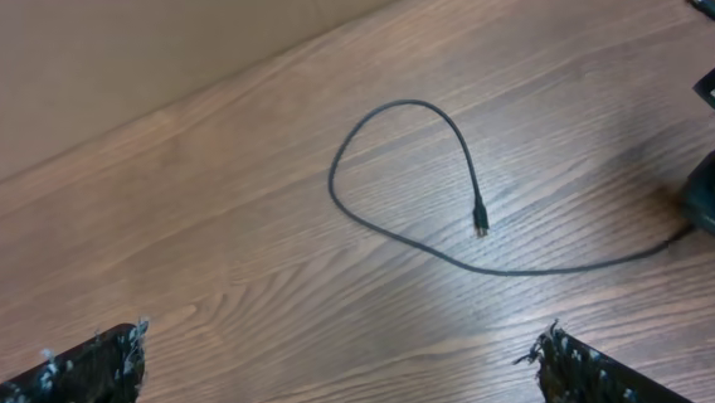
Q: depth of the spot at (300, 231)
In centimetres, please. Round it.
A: 45 centimetres
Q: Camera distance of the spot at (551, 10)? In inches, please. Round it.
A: 18 inches
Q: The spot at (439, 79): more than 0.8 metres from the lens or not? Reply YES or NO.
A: NO
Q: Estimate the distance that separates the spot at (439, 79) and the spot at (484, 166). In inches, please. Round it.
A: 4 inches
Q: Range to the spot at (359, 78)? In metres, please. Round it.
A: 0.48 metres
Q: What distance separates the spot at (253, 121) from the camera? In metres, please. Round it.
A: 0.49 metres
